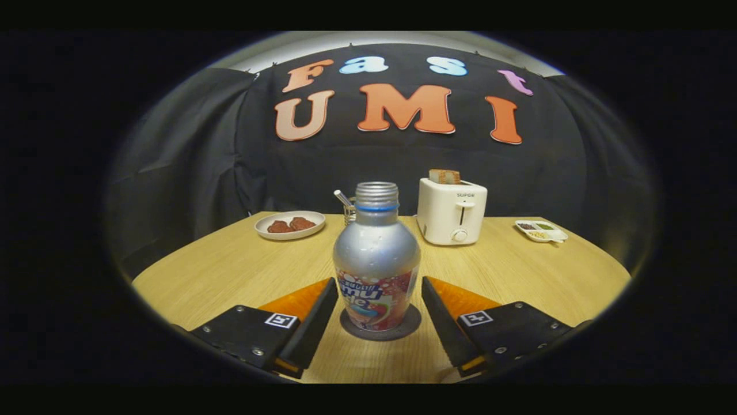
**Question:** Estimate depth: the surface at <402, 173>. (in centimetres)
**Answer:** Around 68.3 cm.

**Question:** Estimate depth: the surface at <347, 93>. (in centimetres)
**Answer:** Around 60.7 cm.

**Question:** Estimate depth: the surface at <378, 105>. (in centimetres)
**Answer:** Around 60.4 cm.

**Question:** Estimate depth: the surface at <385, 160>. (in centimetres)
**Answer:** Around 67.9 cm.

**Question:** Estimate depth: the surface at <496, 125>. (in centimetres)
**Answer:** Around 53.3 cm.

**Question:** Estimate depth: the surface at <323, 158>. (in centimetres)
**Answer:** Around 72.4 cm.

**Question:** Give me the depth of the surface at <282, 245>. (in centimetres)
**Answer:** Maybe 41.7 cm.

